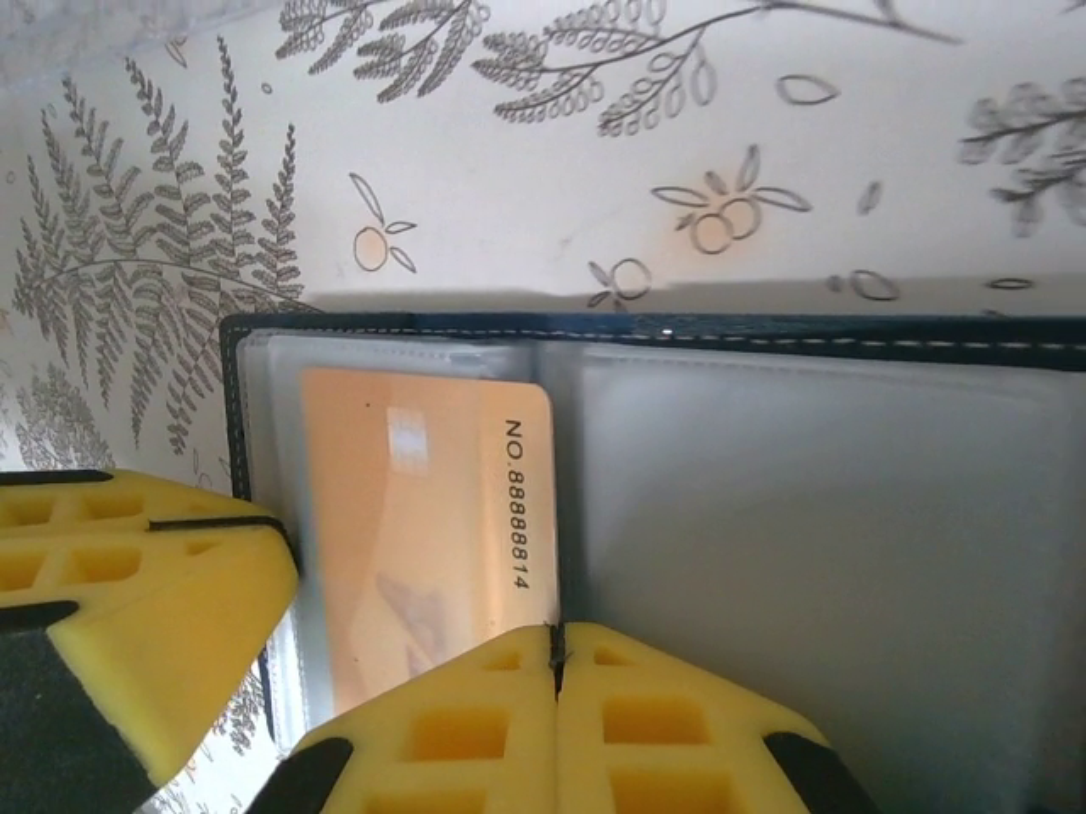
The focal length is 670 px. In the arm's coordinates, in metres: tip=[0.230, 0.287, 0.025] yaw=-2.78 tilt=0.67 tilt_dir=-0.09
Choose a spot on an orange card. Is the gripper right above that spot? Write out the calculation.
Orange card: pixel (425, 526)
Going straight down, the gripper lands at: (584, 637)
Offset right in the picture ≈ -0.024 m
Offset up in the picture ≈ 0.015 m
Picture right, in the arm's axes = (cos(yaw), sin(yaw)) = (cos(-2.78), sin(-2.78)) = (-0.935, -0.354)
Picture up, in the arm's axes = (-sin(yaw), cos(yaw)) = (0.354, -0.935)
Move = offset right × picture right + offset up × picture up = -0.024 × (-0.935, -0.354) + 0.015 × (0.354, -0.935) = (0.028, -0.006) m
Target = tip + move = (0.230, 0.287) + (0.028, -0.006) = (0.258, 0.281) m
Distance to move = √(0.028² + (-0.006)²) = 0.029 m
Lined up (within 0.02 m)? 0.029 ≥ 0.02, so no
